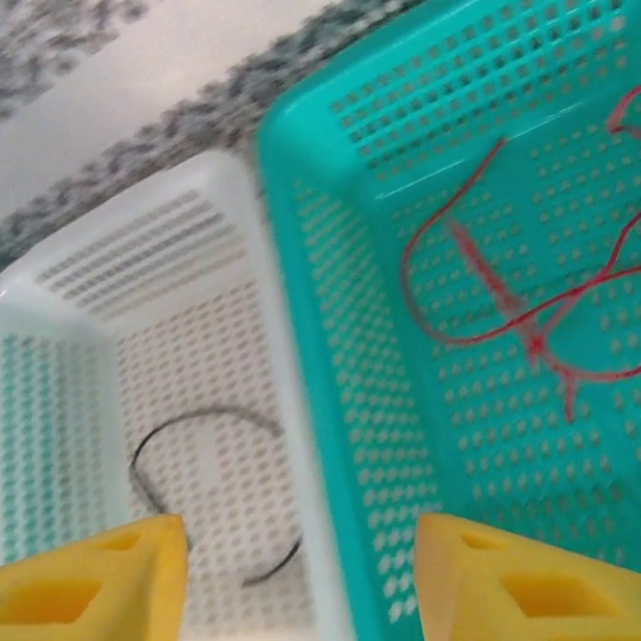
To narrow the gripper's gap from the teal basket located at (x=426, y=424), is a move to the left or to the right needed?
right
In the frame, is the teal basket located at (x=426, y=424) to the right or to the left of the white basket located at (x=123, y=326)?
right
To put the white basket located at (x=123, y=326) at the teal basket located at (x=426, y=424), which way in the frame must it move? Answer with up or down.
down
